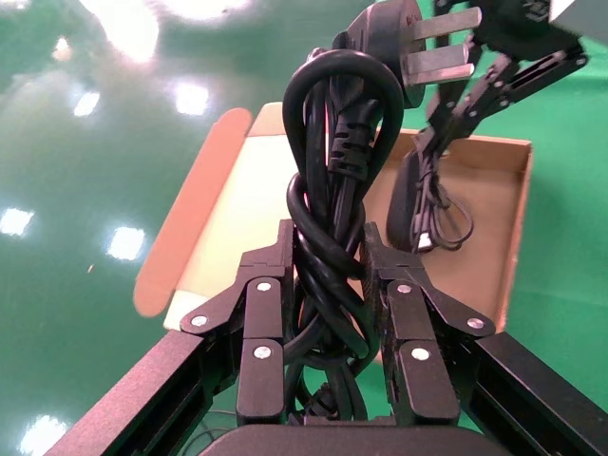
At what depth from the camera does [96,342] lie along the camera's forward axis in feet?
1.651

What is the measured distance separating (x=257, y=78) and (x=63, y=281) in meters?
0.396

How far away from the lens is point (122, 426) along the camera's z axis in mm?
74

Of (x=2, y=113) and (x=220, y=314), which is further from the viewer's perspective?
(x=2, y=113)

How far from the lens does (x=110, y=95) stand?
0.706 m

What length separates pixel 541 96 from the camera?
0.459 meters

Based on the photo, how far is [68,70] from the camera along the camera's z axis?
78.0 centimetres

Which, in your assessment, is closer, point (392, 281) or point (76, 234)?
point (392, 281)

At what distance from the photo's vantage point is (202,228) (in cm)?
52.6

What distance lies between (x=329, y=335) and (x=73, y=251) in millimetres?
544

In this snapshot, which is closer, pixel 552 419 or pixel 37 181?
pixel 552 419

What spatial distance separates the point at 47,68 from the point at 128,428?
0.941 m

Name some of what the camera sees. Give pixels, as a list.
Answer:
- cord (333, 190)

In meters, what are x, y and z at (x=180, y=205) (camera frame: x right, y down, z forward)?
(-0.164, -0.030, 0.552)

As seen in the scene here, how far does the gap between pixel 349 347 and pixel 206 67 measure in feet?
2.015

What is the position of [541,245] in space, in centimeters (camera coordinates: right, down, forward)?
(22.8, 1.7, 39.5)

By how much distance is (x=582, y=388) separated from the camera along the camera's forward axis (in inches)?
13.34

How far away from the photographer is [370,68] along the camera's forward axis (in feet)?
0.427
